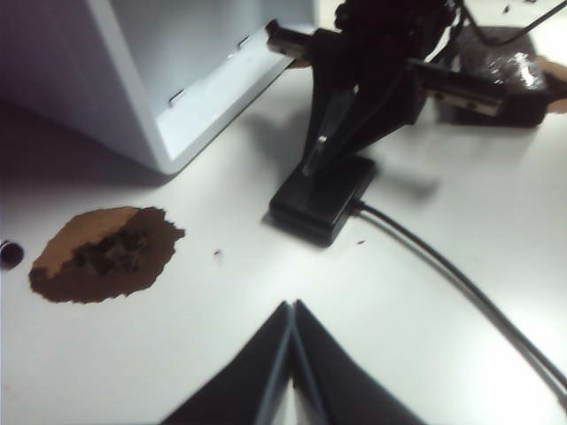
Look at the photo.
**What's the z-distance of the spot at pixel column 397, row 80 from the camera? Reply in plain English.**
The z-distance from the camera to the spot at pixel column 397, row 80 is 22.9 cm.

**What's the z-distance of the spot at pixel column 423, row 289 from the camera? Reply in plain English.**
The z-distance from the camera to the spot at pixel column 423, row 289 is 25.0 cm.

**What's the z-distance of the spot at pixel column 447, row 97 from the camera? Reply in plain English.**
The z-distance from the camera to the spot at pixel column 447, row 97 is 23.9 cm.

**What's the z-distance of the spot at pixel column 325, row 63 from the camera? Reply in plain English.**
The z-distance from the camera to the spot at pixel column 325, row 63 is 24.5 cm.

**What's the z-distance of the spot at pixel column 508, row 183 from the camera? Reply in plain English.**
The z-distance from the camera to the spot at pixel column 508, row 183 is 29.3 cm.

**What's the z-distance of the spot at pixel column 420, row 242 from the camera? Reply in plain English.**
The z-distance from the camera to the spot at pixel column 420, row 242 is 26.4 cm.

